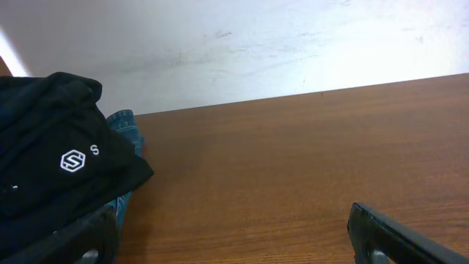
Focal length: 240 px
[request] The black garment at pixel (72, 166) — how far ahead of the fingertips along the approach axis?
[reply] 13.6 cm from the fingertips.
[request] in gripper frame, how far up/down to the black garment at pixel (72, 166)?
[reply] Shift 6.8 cm down.
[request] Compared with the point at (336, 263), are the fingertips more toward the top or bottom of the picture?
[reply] The fingertips are closer to the top edge than the point at (336, 263).
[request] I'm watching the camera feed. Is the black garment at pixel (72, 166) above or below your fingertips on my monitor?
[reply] In the frame, the black garment at pixel (72, 166) is above the fingertips.
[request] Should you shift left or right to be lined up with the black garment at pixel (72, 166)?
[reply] From what I can see, left.
